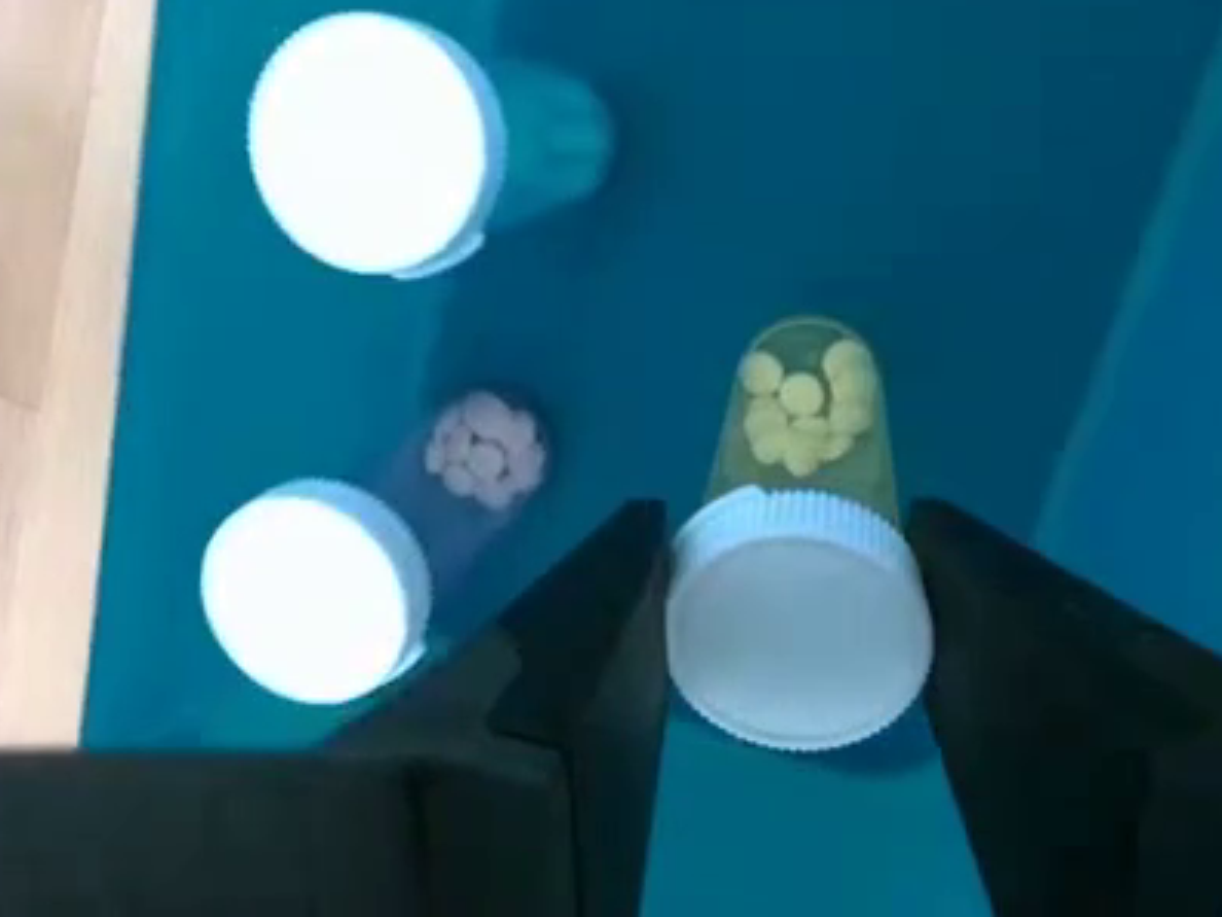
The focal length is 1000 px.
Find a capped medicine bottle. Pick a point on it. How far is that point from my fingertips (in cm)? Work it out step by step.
Where the fingertips would meet: pixel (794, 550), depth: about 11.0 cm
Capped medicine bottle: pixel (794, 566), depth: about 9.3 cm
Forward = object depth - fingertip depth = 9.3 - 11.0 = -1.7 cm
Right of the fingertips: about -0.2 cm
Down from the fingertips: about -0.1 cm
Distance = sqrt(forward^2 + right^2 + down^2) = sqrt((-1.7)^2 + (-0.2)^2 + (-0.1)^2) = 1.7 cm
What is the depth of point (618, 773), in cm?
7.5
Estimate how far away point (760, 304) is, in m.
0.162
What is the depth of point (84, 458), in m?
0.190
